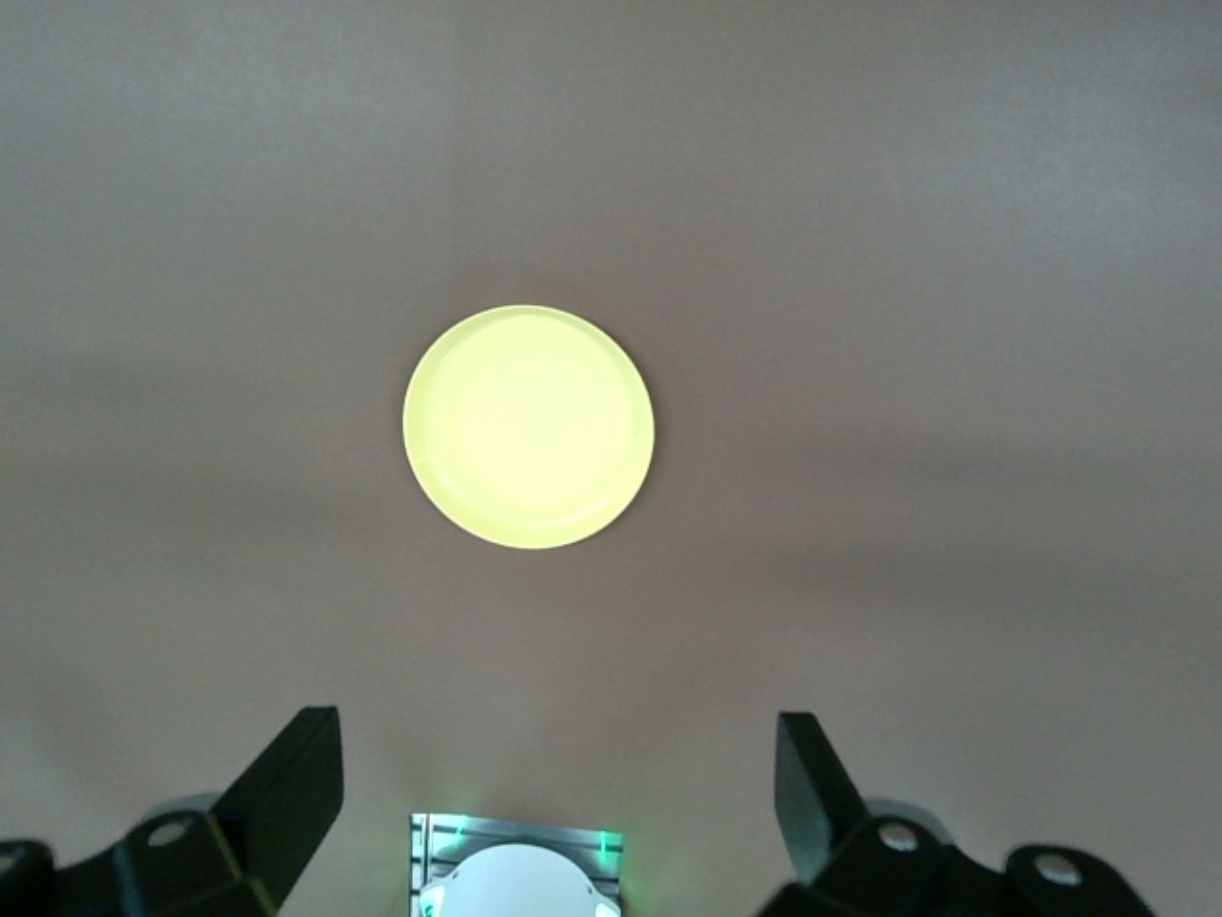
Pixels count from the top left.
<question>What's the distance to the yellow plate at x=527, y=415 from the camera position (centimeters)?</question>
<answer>Around 55.6 cm</answer>
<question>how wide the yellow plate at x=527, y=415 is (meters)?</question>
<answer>Around 0.187 m</answer>
